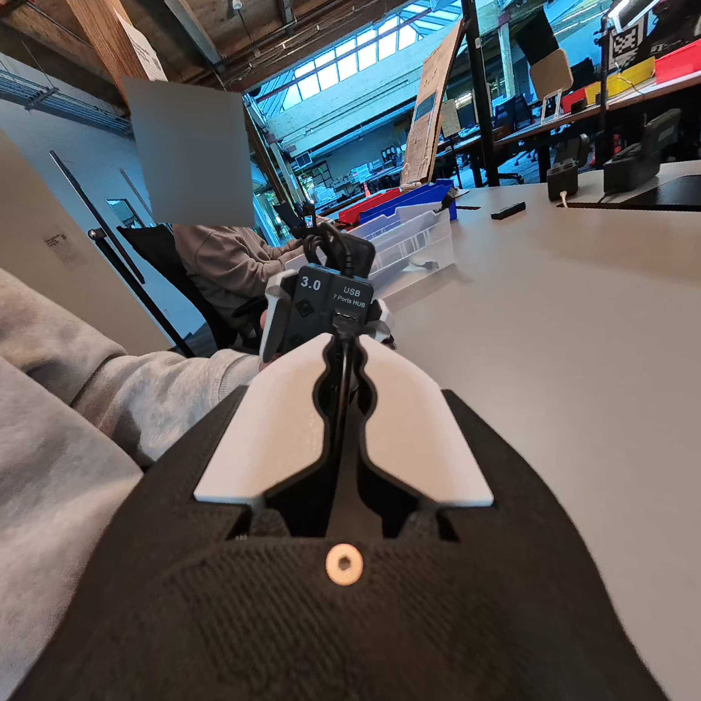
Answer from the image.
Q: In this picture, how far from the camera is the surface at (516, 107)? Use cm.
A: 426.0 centimetres
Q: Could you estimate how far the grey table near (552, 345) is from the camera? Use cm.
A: 27.6 centimetres
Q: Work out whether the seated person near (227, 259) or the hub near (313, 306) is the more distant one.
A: the seated person
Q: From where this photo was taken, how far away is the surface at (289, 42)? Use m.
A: 4.833 metres
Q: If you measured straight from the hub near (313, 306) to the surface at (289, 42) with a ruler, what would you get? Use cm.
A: 675.0 centimetres
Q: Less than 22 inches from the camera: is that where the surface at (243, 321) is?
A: no
